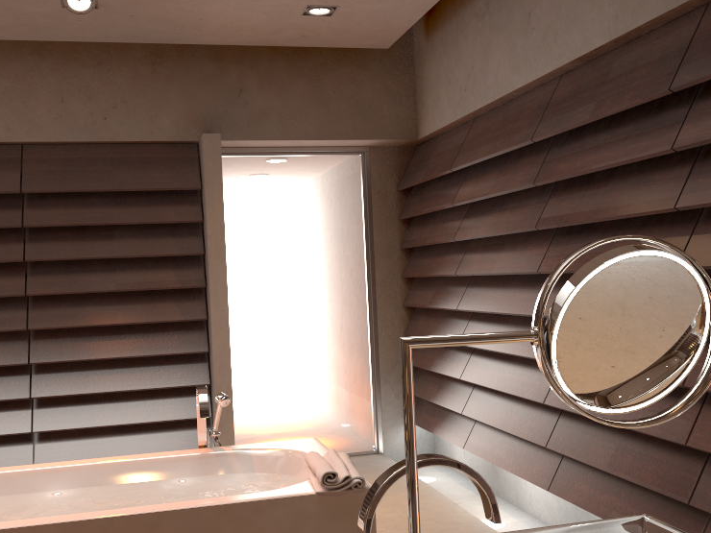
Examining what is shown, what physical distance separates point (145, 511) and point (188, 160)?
2.87 m

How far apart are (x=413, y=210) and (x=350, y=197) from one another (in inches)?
18.5

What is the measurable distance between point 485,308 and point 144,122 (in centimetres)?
225

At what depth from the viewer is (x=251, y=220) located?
5.37m

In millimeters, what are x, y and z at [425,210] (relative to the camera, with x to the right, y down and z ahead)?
(413, -330, 5054)

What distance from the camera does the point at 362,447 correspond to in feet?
18.1

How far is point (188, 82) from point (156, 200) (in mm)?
723

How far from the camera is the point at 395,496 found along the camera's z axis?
446 centimetres

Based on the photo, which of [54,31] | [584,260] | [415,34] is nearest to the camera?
[584,260]

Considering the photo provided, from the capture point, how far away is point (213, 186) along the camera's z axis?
4.78 metres

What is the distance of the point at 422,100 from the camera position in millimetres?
5256

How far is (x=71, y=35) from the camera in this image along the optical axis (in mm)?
4499

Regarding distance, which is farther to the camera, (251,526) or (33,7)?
(33,7)

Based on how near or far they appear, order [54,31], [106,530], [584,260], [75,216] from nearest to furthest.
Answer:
[106,530], [584,260], [54,31], [75,216]

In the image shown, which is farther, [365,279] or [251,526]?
[365,279]

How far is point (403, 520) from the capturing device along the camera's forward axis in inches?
158

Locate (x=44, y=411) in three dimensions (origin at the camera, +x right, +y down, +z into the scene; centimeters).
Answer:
(-173, 81, 475)

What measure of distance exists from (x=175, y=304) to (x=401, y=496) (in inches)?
66.3

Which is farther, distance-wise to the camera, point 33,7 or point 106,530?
point 33,7

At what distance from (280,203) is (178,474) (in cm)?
245

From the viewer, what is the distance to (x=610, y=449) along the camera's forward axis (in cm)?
323

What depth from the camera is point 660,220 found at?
116 inches

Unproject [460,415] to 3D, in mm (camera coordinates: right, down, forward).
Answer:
(600, 850, 4851)
